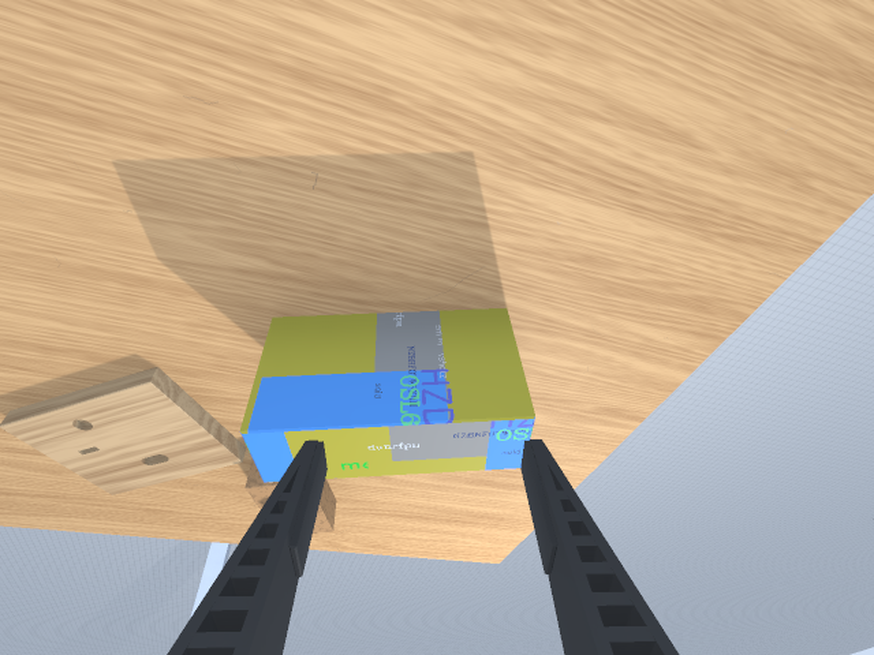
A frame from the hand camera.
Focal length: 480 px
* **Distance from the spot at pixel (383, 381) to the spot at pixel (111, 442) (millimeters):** 188
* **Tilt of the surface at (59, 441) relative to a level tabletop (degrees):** 0
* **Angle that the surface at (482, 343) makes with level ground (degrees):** 90
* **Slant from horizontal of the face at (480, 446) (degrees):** 0
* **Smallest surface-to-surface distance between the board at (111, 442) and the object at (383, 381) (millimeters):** 63
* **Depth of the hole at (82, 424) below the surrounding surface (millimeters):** 4
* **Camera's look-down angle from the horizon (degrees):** 47
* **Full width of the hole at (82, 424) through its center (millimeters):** 10
